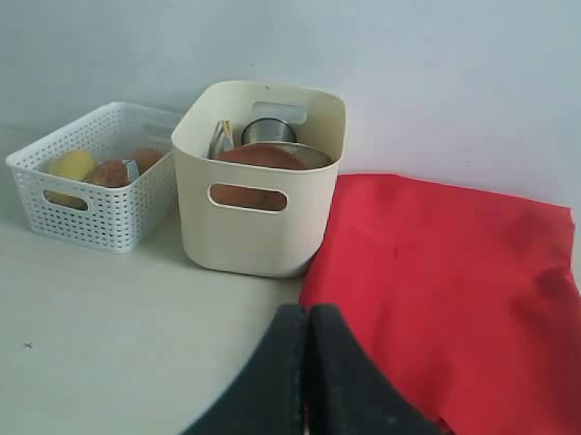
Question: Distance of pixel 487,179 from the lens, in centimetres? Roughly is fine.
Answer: Around 69 cm.

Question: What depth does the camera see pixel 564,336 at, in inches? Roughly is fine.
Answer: It's about 20 in away.

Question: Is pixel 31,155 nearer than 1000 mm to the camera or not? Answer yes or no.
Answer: yes

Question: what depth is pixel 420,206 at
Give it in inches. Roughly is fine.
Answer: It's roughly 26 in from the lens.

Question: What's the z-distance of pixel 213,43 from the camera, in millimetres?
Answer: 682 mm from the camera.

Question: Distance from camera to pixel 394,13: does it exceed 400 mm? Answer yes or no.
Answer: yes

